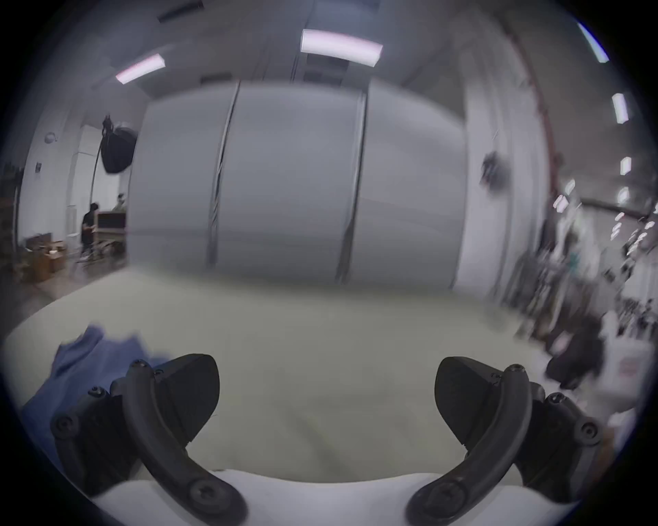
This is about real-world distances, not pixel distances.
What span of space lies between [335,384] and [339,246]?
1178 millimetres

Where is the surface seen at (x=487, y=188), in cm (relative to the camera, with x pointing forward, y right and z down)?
(181.8, 201.3, -96.0)

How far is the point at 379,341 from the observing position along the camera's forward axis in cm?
51.2

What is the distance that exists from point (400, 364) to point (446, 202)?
1641mm

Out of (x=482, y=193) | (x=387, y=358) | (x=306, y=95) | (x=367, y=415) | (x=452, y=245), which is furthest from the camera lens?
(x=482, y=193)

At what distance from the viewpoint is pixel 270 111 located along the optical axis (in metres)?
1.16

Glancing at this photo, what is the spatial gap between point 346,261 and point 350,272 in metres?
0.09

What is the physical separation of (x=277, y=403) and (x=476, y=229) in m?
2.82

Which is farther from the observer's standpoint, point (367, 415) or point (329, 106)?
point (329, 106)

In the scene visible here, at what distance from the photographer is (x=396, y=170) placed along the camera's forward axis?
139.5cm

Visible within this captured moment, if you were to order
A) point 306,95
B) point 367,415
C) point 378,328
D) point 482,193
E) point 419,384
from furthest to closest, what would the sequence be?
point 482,193 → point 306,95 → point 378,328 → point 419,384 → point 367,415

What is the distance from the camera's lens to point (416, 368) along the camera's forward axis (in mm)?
396

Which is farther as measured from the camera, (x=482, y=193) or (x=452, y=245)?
(x=482, y=193)

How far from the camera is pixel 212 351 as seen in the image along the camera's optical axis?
37.7 cm

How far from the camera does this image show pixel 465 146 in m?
1.44

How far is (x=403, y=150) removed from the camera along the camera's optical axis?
1367 millimetres

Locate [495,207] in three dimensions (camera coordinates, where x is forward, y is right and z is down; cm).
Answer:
(172.8, 201.8, -69.0)

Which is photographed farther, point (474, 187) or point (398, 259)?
point (474, 187)

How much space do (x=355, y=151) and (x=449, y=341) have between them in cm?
138.8

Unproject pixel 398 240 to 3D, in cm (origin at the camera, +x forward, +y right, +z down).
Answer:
(151.6, 56.4, -19.0)

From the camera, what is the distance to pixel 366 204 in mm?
1417

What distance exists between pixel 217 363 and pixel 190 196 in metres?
1.39

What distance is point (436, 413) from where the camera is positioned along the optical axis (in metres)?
0.26
